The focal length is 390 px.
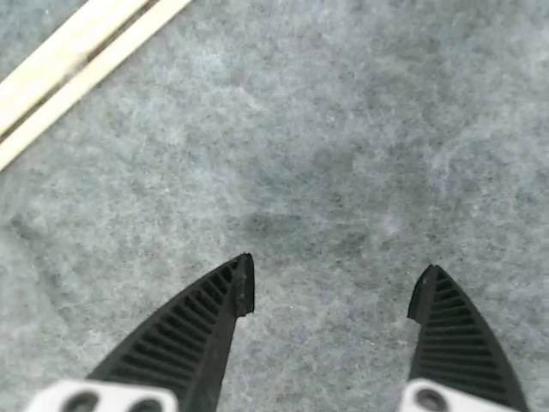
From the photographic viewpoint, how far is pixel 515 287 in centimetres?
13.5

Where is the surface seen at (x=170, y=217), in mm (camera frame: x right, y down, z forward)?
(-39, 4, 135)

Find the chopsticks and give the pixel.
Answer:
(78, 51)

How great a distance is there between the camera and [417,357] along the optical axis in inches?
3.44

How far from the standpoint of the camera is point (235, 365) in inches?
5.48

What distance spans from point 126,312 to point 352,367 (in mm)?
83

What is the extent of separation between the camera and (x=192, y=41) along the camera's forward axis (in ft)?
0.422

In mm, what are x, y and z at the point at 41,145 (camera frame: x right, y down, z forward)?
(-82, -21, 133)

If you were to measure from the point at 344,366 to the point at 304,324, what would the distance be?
2.1 cm

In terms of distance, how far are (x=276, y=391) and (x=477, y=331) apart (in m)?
0.077

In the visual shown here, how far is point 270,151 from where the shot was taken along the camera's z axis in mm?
131

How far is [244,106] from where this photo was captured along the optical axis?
0.130 metres

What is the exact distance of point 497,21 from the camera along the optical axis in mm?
125

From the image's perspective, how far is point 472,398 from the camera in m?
0.075
